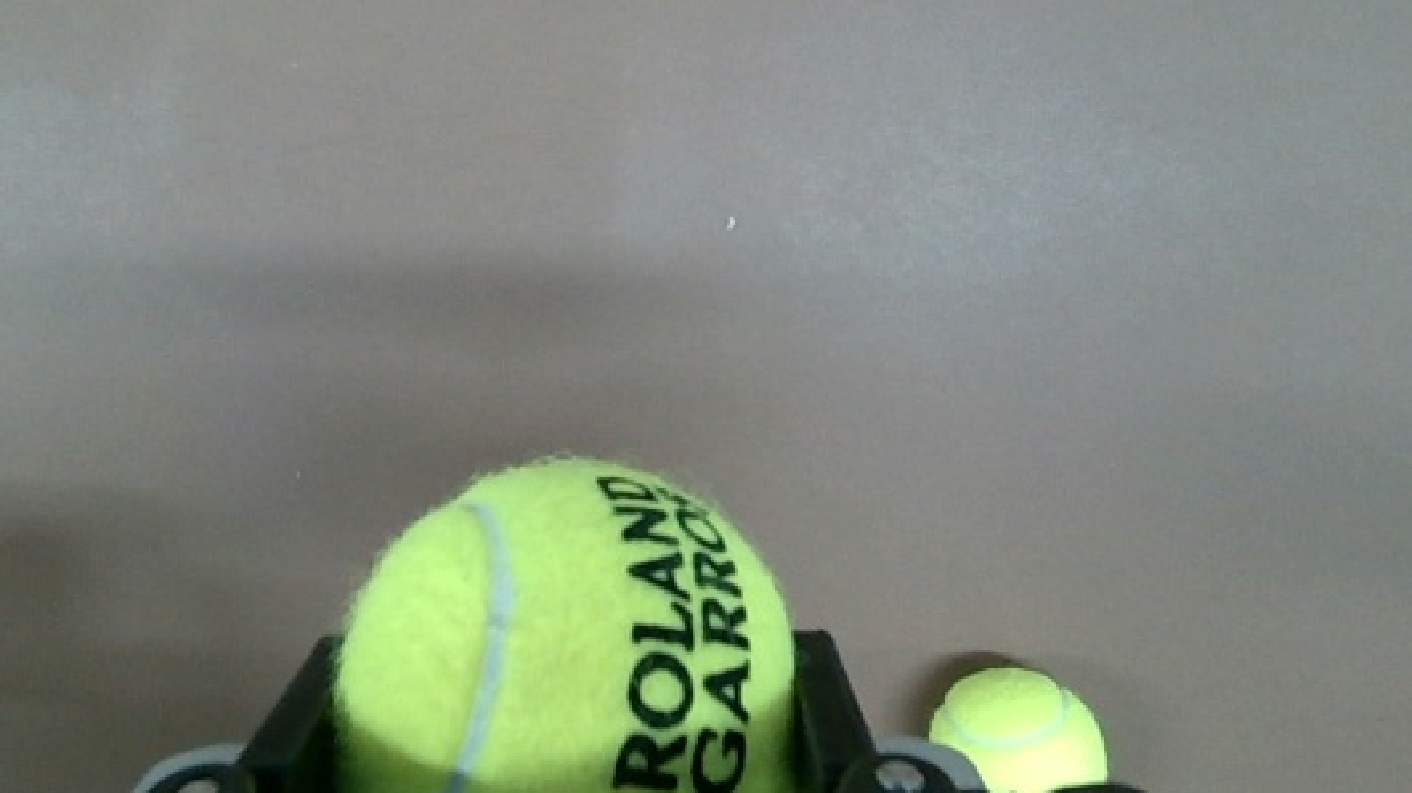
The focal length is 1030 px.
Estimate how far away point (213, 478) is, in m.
0.476
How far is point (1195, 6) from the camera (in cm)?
42.4
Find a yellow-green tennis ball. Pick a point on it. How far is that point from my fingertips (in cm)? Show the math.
Where the fingertips would meet: pixel (575, 675), depth ≈ 16.4 cm
Yellow-green tennis ball: pixel (564, 693), depth ≈ 11.6 cm
Forward = object depth - fingertip depth = 11.6 - 16.4 = -4.8 cm
Right of the fingertips ≈ 0.2 cm
Down from the fingertips ≈ -1.5 cm
Total distance = √(forward² + right² + down²) = √((-4.8)² + 0.2² + (-1.5)²) = 5.0 cm
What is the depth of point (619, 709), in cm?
11.6
